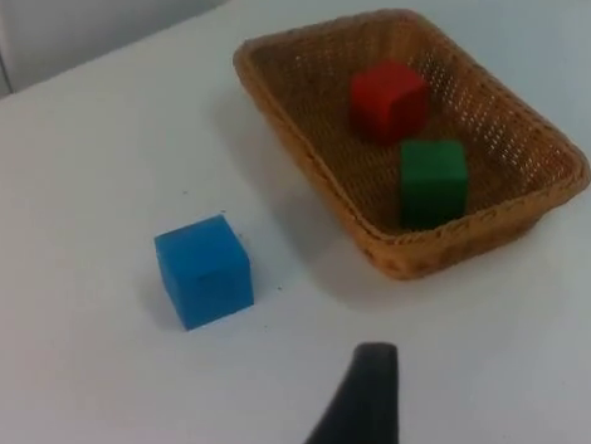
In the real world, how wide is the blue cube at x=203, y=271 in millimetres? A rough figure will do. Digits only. 61
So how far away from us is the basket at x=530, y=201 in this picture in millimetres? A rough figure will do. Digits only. 546
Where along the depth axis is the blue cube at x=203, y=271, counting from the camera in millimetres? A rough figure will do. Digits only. 505
